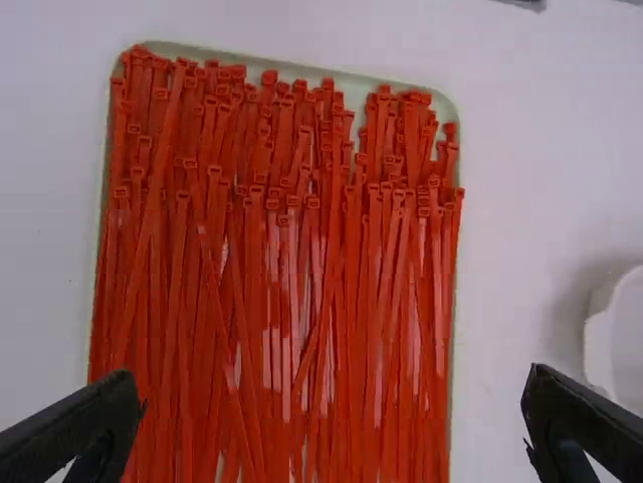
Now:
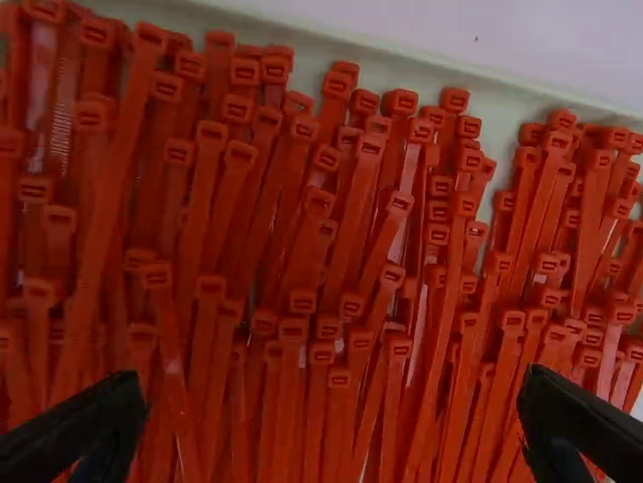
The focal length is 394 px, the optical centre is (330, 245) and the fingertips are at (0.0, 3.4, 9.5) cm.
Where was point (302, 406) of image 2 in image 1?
[264, 231]
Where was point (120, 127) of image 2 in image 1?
[170, 99]
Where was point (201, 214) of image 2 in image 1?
[208, 137]
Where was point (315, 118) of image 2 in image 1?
[259, 94]
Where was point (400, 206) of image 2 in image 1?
[305, 134]
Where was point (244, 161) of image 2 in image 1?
[226, 112]
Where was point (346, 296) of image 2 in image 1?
[282, 177]
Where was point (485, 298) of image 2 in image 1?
[358, 179]
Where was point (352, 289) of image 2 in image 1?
[285, 174]
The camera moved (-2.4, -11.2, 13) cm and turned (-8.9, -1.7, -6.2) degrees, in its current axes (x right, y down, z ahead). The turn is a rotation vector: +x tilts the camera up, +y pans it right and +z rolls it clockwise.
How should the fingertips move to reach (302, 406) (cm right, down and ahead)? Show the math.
Match in image 1: (264, 231)
Lens distortion: small
Corrected for the turn = (264, 231) rotated by (8.9, 1.7, 6.2) degrees = (280, 163)
Disparity in y = 163 - 406 = -243 px
Pixels from centre = 163 - 245 = -82 px
Depth = (focal length * move down - pixels from centre * move ahead) / disparity = (394 * (-11.2) - (-82) * 13) / (-243) = (-4412.8 - (-1066)) / (-243) = -3346.8 / (-243) = 13.8 cm
Right of the camera = (x - centre x) * depth / focal length = (302 - 330) * 13.8 / 394 = -1.0 cm
Down from the camera = (y - centre y) * depth / focal length = (406 - 245) * 13.8 / 394 = 5.6 cm
From the fingertips = (right, down, depth) - fingertips = (-1.0, 5.6, 13.8) - (0.0, 3.4, 9.5) = (-1.0, 2.2, 4.3) cm
Between the fingers? no
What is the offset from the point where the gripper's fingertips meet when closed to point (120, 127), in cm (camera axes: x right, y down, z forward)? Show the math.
Match in image 1: (170, 99)
Lens distortion: small
Corrected for the turn = (170, 99) rotated by (8.9, 1.7, 6.2) degrees = (193, 9)
Disparity in y = 9 - 127 = -118 px
Pixels from centre = 9 - 245 = -236 px
Depth = (focal length * move down - pixels from centre * move ahead) / disparity = (394 * (-11.2) - (-236) * 13) / (-118) = (-4412.8 - (-3068)) / (-118) = -1344.8 / (-118) = 11.4 cm
Right of the camera ~ -6.2 cm
Down from the camera ~ -3.5 cm
From the fingertips = (right, down, depth) - fingertips = (-6.2, -3.5, 11.4) - (0.0, 3.4, 9.5) = (-6.2, -6.9, 1.9) cm
Between the fingers? no
